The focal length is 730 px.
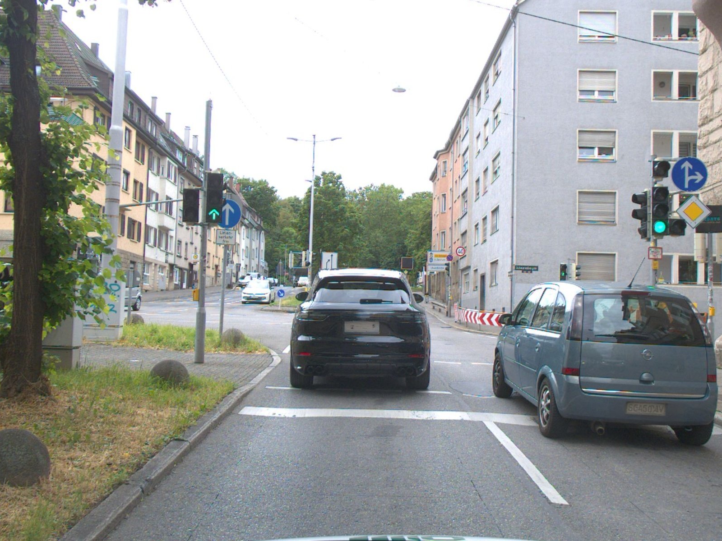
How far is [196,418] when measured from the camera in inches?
281

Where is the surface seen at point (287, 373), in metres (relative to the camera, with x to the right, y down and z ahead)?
(-1.17, 1.57, 11.67)

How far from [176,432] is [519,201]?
28545mm

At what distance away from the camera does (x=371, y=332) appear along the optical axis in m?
9.37

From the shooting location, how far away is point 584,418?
695 cm

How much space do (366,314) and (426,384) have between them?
1452mm

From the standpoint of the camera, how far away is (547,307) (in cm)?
842

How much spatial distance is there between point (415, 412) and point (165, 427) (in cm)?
302

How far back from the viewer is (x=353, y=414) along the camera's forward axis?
331 inches

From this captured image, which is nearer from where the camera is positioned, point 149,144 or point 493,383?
point 493,383

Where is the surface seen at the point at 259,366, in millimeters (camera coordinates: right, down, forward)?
(-1738, 1557, 12459)

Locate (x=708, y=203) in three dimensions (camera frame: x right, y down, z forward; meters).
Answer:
(5.88, -1.08, 12.26)

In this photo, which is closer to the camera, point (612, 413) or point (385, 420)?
point (612, 413)

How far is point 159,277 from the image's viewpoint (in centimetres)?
6417

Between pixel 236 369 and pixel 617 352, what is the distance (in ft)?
21.9

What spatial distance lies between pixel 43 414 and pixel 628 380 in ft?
17.6

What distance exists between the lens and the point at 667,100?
109ft

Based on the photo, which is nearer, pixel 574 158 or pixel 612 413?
pixel 612 413

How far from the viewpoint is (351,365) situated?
366 inches

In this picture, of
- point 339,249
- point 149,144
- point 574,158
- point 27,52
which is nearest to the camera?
point 27,52

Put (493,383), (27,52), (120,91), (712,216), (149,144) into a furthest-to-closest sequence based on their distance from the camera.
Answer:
1. (149,144)
2. (120,91)
3. (712,216)
4. (493,383)
5. (27,52)

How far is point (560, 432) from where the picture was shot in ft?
23.6

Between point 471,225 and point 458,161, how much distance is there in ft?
30.5
